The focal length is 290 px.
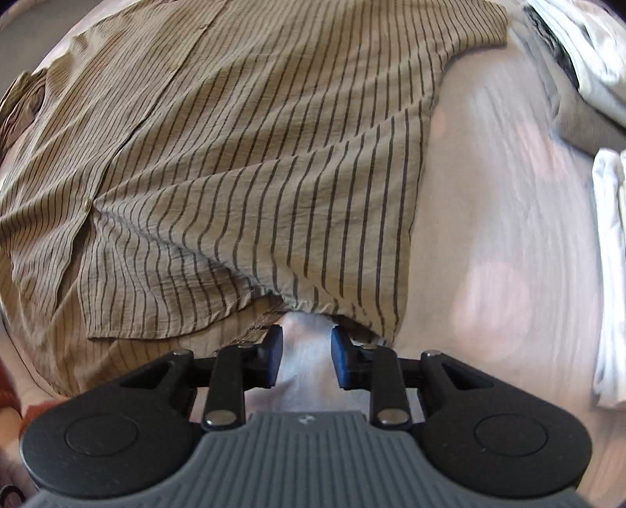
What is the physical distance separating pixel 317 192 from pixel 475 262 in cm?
12.3

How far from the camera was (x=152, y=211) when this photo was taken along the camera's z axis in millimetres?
203

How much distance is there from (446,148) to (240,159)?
16.7cm

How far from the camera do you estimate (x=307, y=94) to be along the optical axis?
0.233m

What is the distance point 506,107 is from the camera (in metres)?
0.219

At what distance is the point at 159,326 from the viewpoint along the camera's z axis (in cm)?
18.9

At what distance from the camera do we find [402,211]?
7.66 inches

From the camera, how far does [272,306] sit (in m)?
0.189

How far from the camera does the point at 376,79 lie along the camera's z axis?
234 millimetres

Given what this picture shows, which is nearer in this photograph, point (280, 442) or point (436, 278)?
point (280, 442)

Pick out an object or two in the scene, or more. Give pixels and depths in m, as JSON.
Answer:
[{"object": "white bed sheet", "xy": [508, 235], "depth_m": 0.184}]

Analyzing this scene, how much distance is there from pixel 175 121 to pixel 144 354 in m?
0.208

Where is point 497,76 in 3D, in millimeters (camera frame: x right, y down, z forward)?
(220, -215, 232)

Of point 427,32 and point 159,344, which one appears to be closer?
point 159,344

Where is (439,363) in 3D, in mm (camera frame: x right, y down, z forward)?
(41, 31, 80)

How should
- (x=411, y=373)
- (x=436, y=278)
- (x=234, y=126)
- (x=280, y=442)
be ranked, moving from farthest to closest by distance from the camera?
(x=234, y=126) → (x=436, y=278) → (x=411, y=373) → (x=280, y=442)

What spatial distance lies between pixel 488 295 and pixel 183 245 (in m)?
0.215

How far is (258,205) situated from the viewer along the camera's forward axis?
0.665ft
